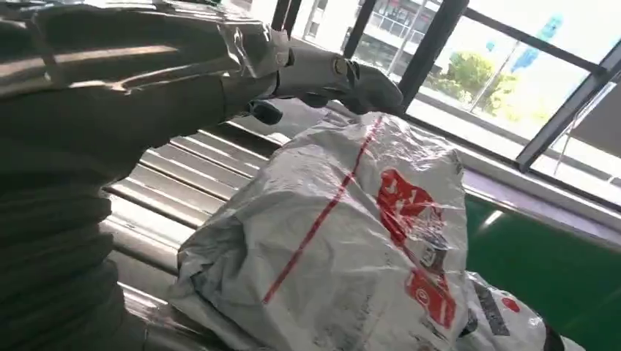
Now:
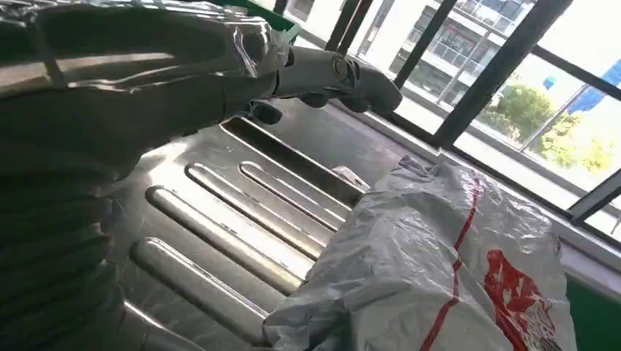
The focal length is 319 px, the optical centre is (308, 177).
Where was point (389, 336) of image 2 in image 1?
[275, 233]
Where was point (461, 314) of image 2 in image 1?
[342, 211]
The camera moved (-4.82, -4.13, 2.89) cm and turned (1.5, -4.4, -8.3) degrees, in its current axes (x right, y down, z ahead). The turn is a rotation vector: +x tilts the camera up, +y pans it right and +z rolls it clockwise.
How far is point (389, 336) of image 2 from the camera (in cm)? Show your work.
Same point in image 1: (275, 233)
Lens distortion: small
Corrected for the turn = (275, 233) rotated by (-1.5, 4.4, 8.3) degrees = (291, 238)
Disparity in x = 291 - 389 = -98 px
Pixels from centre = 291 - 308 = -17 px
Depth = (focal length * move right - pixels from centre * move ahead) / disparity = (319 * (-4.82) - (-17) * 2.89) / (-98) = (-1537.58 - (-49.13)) / (-98) = -1488.45 / (-98) = 15.2 cm
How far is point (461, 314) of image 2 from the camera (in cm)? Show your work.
Same point in image 1: (342, 211)
Lens distortion: small
Corrected for the turn = (342, 211) rotated by (-1.5, 4.4, 8.3) degrees = (361, 226)
Disparity in x = 361 - 461 = -100 px
Pixels from centre = 361 - 308 = 53 px
Depth = (focal length * move right - pixels from centre * move ahead) / disparity = (319 * (-4.82) - 53 * 2.89) / (-100) = (-1537.58 - 153.17) / (-100) = -1690.75 / (-100) = 16.9 cm
